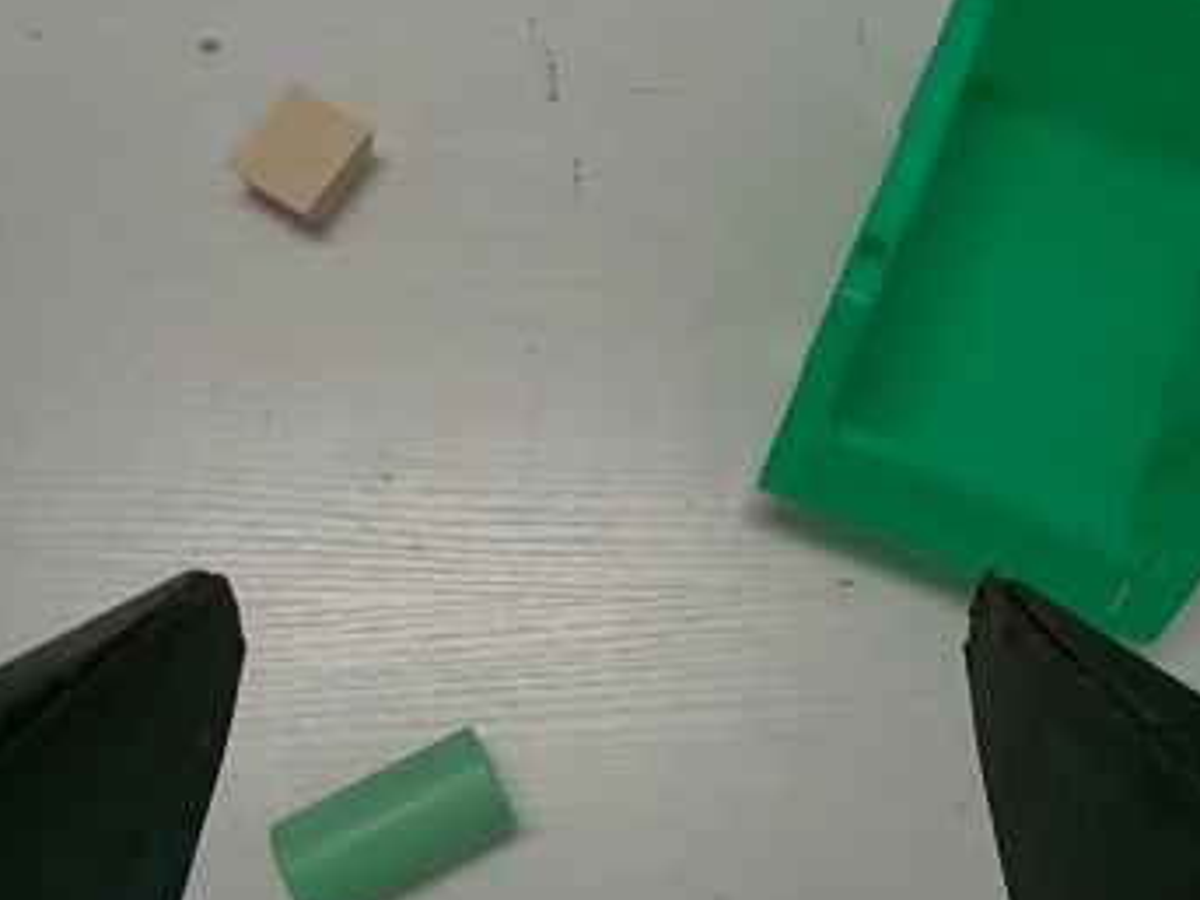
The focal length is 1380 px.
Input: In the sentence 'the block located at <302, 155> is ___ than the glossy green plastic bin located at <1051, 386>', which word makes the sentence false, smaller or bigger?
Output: bigger
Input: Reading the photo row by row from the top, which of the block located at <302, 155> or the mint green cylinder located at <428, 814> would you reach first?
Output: the block
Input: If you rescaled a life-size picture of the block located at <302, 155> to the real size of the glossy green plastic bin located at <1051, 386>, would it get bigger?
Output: yes
